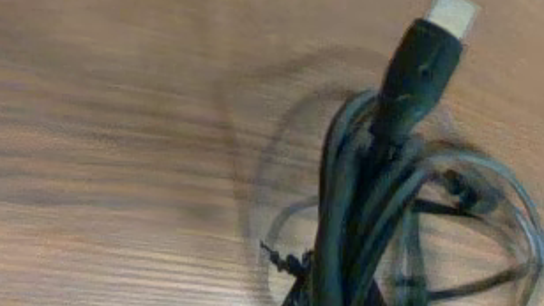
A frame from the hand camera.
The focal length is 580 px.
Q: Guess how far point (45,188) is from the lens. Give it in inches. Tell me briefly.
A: The estimated depth of point (45,188) from the camera is 6.9 inches.
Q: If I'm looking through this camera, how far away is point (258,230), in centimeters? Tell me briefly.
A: From the lens, point (258,230) is about 21.3 centimeters away.
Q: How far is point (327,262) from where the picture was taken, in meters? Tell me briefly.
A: Point (327,262) lies at roughly 0.086 meters from the camera.
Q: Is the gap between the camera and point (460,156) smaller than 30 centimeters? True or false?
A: true
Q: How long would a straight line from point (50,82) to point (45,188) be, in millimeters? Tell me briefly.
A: The straight-line distance between point (50,82) and point (45,188) is 31 millimeters.
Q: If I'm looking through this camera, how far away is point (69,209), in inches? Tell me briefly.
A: From where the picture was taken, point (69,209) is about 7.1 inches away.
